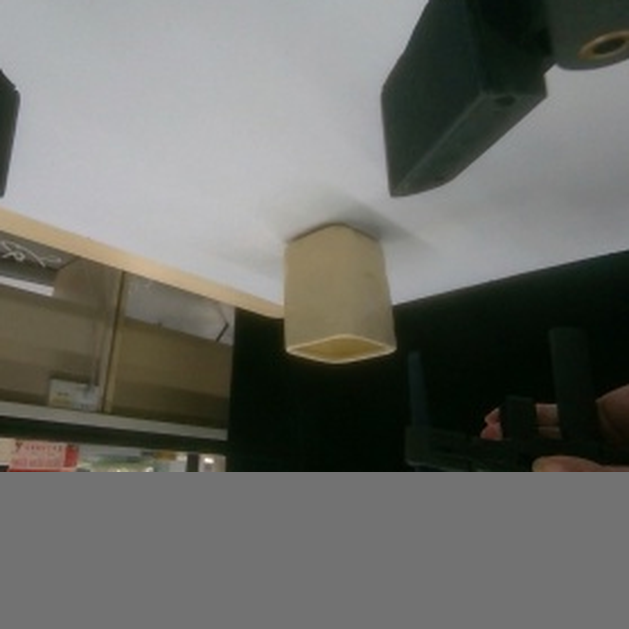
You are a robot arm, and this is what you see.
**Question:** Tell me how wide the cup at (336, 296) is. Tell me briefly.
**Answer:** In reality, the cup at (336, 296) is 94 millimeters wide.

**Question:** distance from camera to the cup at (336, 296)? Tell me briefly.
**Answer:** From the lens, the cup at (336, 296) is about 417 millimeters away.

